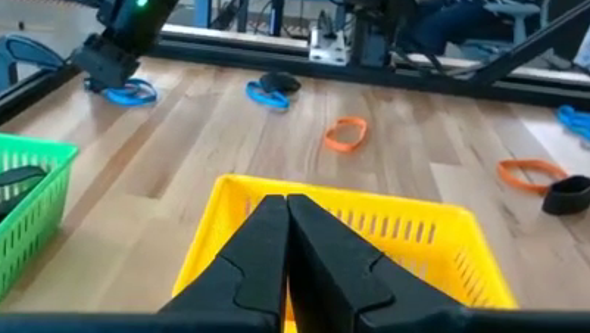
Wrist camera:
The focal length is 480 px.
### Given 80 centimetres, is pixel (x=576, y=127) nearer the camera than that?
Yes.

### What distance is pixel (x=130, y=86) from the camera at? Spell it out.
Fifty-four centimetres.

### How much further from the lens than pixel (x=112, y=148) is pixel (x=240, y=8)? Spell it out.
Two hundred twenty-four centimetres.

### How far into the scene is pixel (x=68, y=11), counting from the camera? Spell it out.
Four hundred centimetres.

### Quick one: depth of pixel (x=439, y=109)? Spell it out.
Fifty-nine centimetres.

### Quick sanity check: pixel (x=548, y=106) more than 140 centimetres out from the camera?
No.

